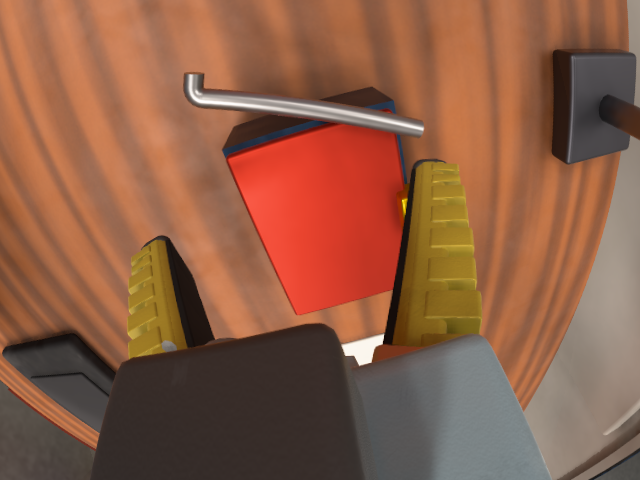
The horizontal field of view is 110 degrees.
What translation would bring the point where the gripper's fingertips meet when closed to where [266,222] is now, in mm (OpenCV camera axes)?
(-20, -4, 57)

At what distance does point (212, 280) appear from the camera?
0.29m

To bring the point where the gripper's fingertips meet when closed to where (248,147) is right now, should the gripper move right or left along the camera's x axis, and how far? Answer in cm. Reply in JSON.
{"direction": "left", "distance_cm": 2.8}

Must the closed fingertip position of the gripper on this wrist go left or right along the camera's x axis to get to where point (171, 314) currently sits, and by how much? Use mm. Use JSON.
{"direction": "left", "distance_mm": 34}

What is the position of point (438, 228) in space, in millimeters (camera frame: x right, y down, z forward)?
(34, -3, 91)

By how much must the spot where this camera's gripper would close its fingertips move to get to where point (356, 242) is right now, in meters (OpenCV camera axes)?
(0.036, 0.008, 0.073)

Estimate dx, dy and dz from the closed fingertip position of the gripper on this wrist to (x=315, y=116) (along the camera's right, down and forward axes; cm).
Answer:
(1.0, -5.1, 0.5)

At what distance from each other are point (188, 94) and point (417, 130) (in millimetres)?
111

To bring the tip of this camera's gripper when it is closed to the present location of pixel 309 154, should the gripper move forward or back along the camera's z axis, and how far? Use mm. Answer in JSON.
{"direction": "forward", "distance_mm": 35}

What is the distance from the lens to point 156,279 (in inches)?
4.30

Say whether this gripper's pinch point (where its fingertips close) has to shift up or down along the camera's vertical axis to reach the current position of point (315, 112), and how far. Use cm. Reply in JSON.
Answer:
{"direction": "up", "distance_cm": 5.2}

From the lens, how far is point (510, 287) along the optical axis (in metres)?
0.35

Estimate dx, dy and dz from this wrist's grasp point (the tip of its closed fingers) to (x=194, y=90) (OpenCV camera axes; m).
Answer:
(-0.045, -0.061, -0.009)

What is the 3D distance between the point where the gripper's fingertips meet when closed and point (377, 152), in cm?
7.2

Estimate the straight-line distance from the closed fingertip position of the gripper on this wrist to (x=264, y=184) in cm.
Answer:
5.3

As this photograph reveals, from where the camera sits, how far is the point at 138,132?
0.688 ft

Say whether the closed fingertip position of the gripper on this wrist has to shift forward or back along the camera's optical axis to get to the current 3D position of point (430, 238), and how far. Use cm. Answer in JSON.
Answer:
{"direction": "back", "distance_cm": 5.3}

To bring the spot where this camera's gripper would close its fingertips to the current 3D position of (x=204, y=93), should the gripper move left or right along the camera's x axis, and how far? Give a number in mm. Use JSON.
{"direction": "left", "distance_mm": 41}
